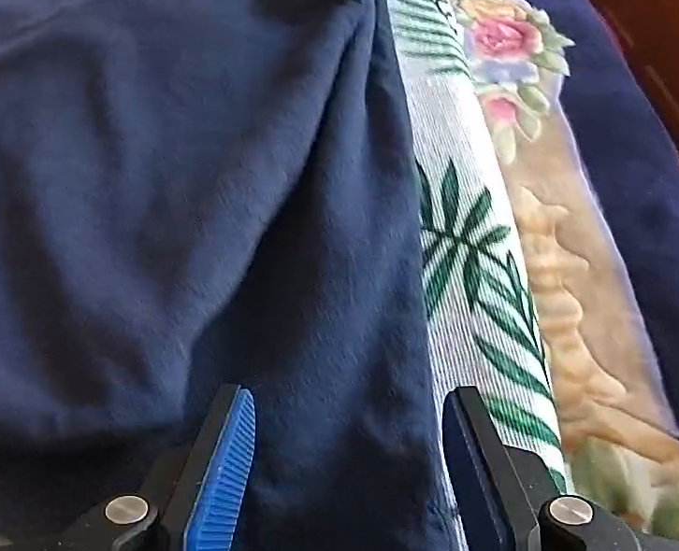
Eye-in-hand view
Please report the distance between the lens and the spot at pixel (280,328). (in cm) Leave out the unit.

14.0

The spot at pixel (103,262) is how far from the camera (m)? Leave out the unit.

0.151

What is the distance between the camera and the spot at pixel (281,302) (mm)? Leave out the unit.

145

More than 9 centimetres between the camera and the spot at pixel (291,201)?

yes

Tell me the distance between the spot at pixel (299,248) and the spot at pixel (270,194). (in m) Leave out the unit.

0.019

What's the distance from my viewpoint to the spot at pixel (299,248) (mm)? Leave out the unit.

154

